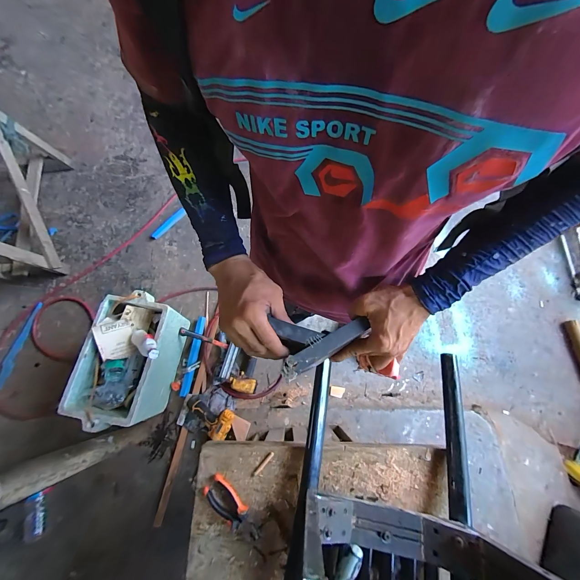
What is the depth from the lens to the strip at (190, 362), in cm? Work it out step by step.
Edge pixels: (203, 316), (183, 397)
Real size parallel to the image plane ≈ 36.5 cm
Apparent size = √((203 − 183)² + (397 − 316)²) = 83 px
Focal length ≈ 270 px
Depth = focal length × real size / apparent size = 270 × 36.5 / 83 = 118.7 cm
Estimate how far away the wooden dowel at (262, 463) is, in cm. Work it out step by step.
Edge pixels: (273, 451), (253, 476)
Real size parallel to the image plane ≈ 7.3 cm
Apparent size = √((273 − 253)² + (476 − 451)²) = 32 px
Depth = focal length × real size / apparent size = 270 × 7.3 / 32 = 61.6 cm
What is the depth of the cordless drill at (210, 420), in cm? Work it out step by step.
Edge pixels: (186, 404), (232, 424)
Real size parallel to the image plane ≈ 20.0 cm
Apparent size = √((232 − 186)² + (424 − 404)²) = 50 px
Depth = focal length × real size / apparent size = 270 × 20.0 / 50 = 108.0 cm
